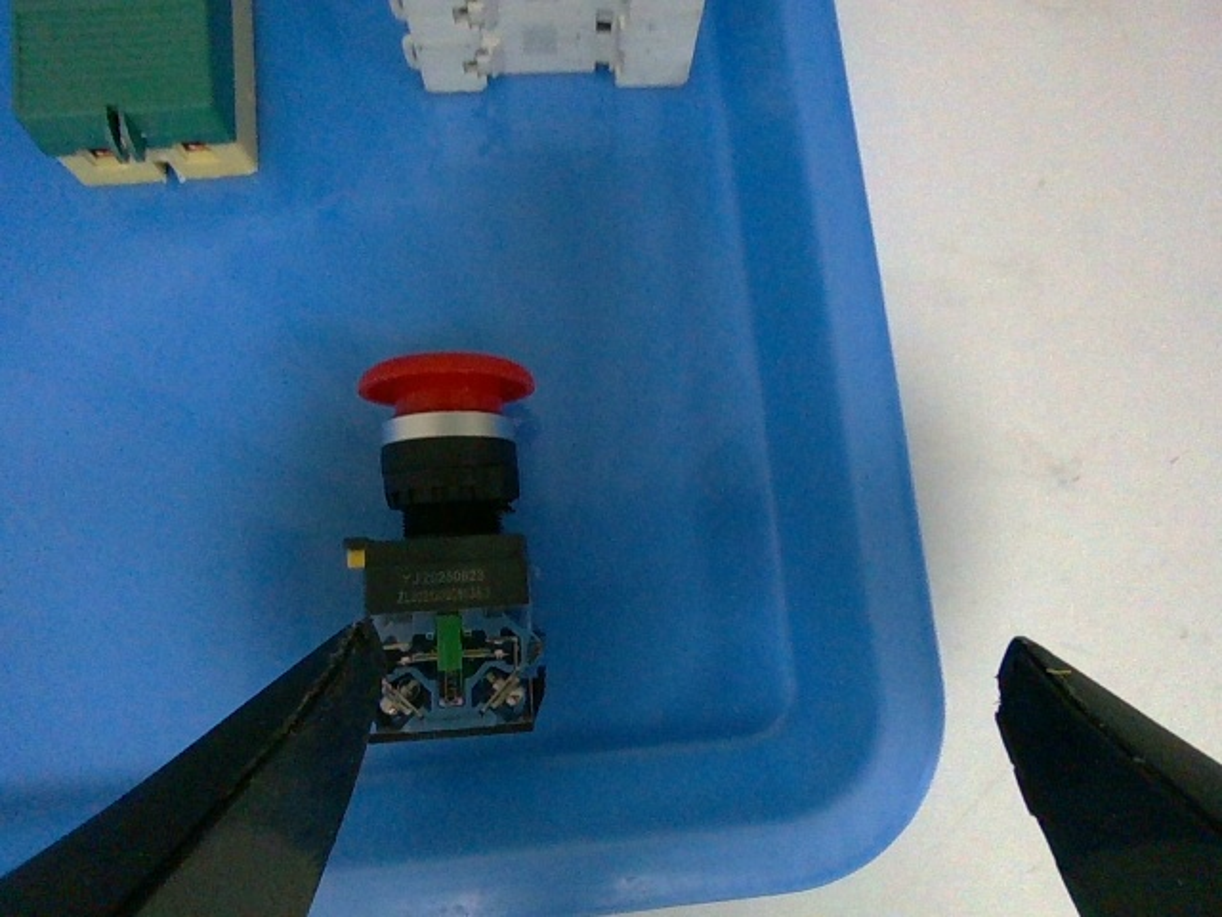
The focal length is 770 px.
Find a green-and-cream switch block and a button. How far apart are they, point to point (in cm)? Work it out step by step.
Green-and-cream switch block: pixel (134, 86), depth: about 17.1 cm
Button: pixel (449, 545), depth: about 15.2 cm
Gap across the image: about 12.7 cm
Depth gap = 17.1 - 15.2 = 1.9 cm
Distance = sqrt(gap across the image^2 + depth gap^2) = sqrt(12.7^2 + 1.9^2) = 12.8 cm
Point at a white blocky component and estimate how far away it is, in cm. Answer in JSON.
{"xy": [545, 39], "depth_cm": 19.7}
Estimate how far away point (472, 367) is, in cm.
15.5
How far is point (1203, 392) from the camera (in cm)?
20.9
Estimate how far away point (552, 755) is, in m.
0.174
